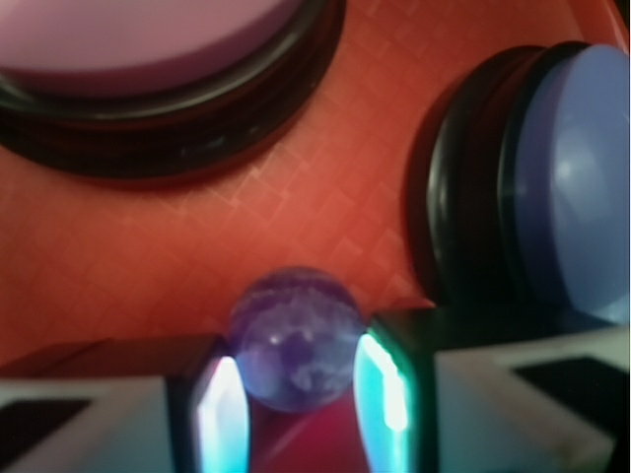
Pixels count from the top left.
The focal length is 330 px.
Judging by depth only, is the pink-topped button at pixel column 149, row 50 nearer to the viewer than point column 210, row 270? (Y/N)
Y
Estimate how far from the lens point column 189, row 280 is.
7.1 cm
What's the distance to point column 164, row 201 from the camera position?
7.0 cm
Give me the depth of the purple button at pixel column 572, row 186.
5.2 cm
